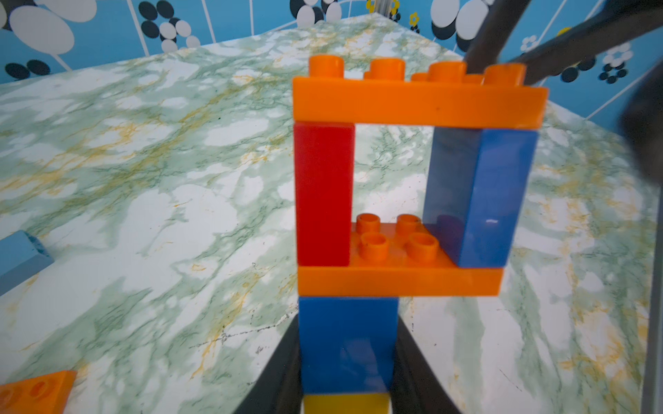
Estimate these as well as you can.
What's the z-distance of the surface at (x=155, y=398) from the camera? I'd say 152 millimetres.
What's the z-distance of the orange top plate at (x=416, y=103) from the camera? I'd say 57 millimetres.
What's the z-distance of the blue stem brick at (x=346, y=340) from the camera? I'd say 76 millimetres.
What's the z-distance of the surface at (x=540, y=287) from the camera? I'd say 235 millimetres.
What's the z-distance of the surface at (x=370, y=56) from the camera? I'd say 513 millimetres.
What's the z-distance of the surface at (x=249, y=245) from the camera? I'd say 221 millimetres.
